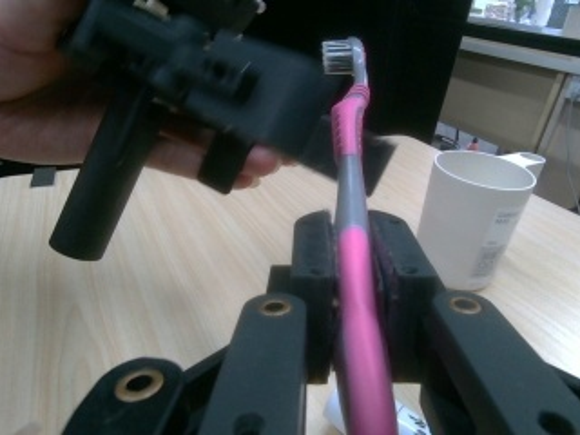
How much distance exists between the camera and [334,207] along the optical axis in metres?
0.42

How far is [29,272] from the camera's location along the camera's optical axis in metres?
0.30

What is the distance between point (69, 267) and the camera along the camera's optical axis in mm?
309

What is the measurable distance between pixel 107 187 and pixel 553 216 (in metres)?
0.47

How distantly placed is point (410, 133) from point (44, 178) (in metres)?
1.21

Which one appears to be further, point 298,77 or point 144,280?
point 144,280

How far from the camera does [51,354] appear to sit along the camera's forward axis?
23.9cm

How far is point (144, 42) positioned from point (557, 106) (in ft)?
5.65

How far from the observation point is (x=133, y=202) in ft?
1.32

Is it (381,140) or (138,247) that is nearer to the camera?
(381,140)

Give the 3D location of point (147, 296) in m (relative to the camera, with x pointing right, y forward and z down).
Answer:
(-0.101, 0.287, 0.056)

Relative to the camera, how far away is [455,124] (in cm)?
183.3

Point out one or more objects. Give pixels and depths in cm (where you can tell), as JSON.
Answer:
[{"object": "cup", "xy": [473, 218], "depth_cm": 27.8}, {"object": "pink handle", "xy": [350, 238]}]

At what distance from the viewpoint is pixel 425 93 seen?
1310mm

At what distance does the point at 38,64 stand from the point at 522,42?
1.28 meters

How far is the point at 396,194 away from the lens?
0.47m

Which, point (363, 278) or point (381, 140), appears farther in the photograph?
point (381, 140)

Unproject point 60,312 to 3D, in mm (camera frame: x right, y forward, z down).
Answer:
(-152, 269, 63)
